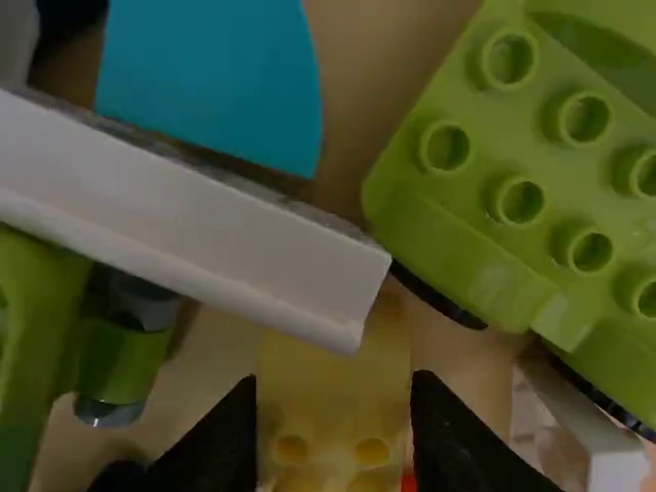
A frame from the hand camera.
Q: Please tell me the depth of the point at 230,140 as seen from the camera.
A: 2.2 inches
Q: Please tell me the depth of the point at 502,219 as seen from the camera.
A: 2.6 inches
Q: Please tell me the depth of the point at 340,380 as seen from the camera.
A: 3.2 inches
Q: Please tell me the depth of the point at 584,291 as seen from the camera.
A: 2.9 inches
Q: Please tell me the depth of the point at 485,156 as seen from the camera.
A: 2.6 inches
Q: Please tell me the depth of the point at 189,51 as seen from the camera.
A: 2.1 inches
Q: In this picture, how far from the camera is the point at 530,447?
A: 3.8 inches
